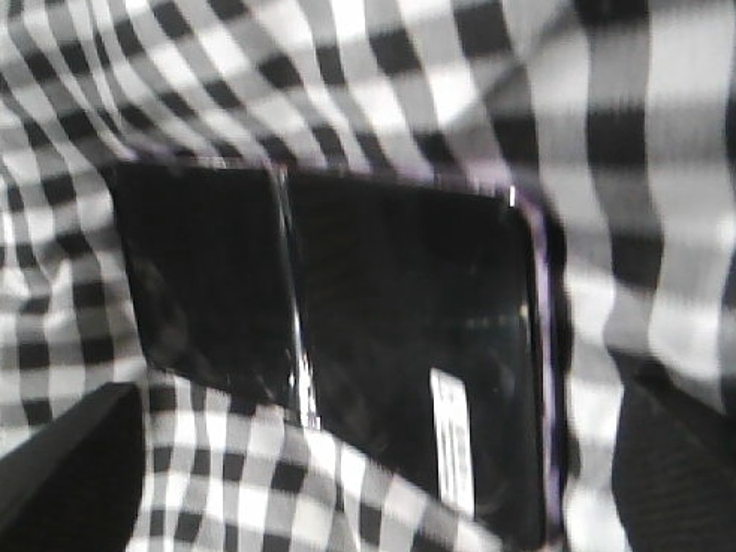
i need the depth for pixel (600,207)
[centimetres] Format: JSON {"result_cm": 11.7}
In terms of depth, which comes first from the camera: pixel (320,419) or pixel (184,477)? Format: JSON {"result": "pixel (320,419)"}
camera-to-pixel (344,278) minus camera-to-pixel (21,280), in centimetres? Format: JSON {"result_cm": -8.9}
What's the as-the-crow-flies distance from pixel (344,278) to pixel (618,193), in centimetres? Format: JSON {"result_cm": 7.8}
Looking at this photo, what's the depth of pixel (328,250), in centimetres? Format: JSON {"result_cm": 17.8}
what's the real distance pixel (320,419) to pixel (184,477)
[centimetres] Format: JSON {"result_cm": 7.0}
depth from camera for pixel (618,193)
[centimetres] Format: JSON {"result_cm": 11.4}
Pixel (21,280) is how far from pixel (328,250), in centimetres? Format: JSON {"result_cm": 14.3}
